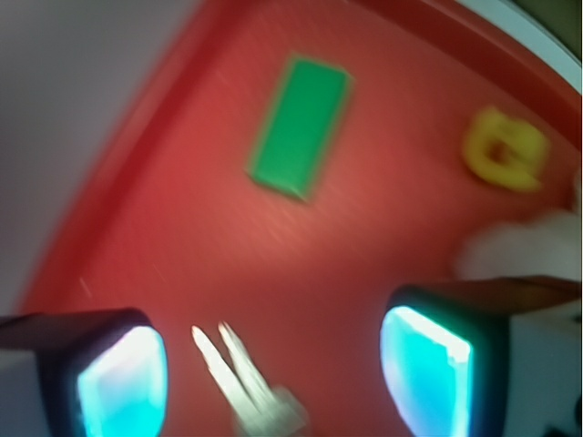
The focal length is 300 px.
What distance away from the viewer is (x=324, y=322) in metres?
0.153

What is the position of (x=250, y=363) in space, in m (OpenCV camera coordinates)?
(-0.014, 0.074, 0.155)

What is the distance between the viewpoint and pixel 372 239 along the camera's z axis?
0.500ft

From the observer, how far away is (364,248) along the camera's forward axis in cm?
15.3

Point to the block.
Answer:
(301, 126)

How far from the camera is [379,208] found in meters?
0.153

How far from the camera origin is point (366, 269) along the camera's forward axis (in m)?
0.152

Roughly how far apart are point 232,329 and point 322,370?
0.168 feet

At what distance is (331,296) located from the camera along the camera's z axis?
0.153 metres

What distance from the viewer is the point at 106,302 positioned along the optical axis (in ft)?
0.545

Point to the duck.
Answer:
[504,148]

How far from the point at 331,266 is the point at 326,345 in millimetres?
40

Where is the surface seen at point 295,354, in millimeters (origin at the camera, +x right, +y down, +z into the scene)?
(10, 68, 153)

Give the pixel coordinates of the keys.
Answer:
(246,387)

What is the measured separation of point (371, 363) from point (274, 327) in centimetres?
5.2

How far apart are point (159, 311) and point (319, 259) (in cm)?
9.1

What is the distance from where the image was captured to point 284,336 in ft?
0.507
